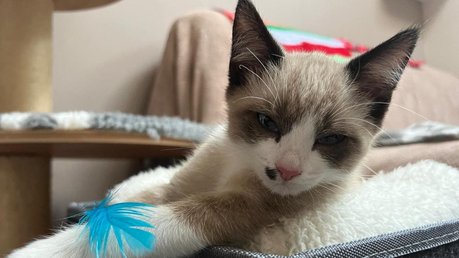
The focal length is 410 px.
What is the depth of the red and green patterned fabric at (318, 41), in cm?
53.5
